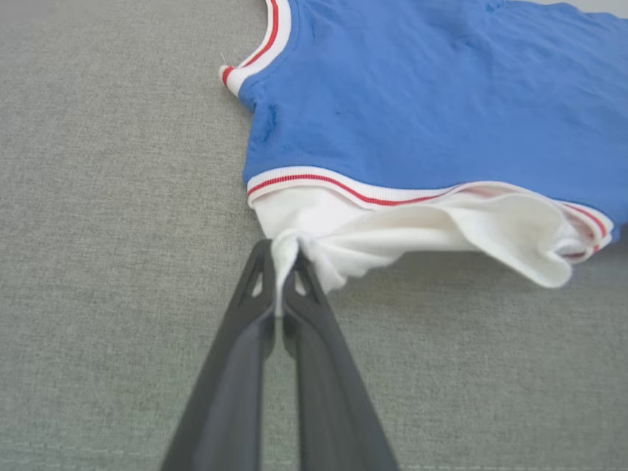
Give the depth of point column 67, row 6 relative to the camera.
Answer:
Approx. 0.27 m.
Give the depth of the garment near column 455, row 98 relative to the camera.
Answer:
Approx. 0.25 m.
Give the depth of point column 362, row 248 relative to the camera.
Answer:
Approx. 0.15 m.
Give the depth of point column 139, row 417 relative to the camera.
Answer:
Approx. 0.13 m.
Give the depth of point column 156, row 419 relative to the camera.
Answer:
Approx. 0.13 m.
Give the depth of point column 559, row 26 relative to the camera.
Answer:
Approx. 0.34 m.
